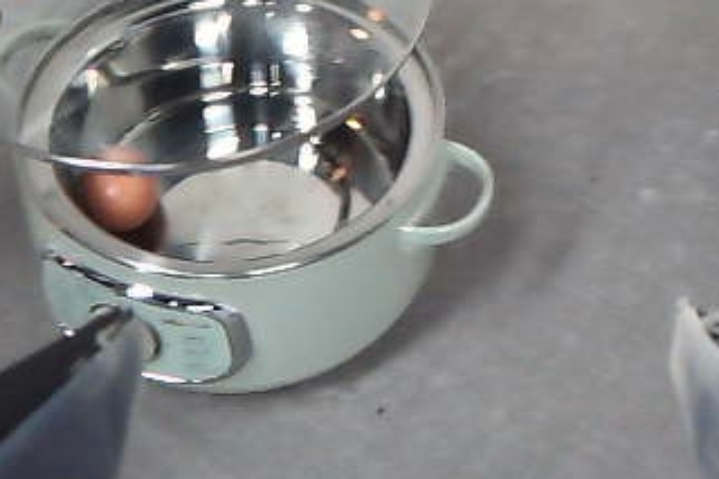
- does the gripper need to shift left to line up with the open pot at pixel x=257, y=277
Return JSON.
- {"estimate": true}
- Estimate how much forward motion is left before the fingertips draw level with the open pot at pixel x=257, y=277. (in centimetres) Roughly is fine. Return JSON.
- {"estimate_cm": 32}
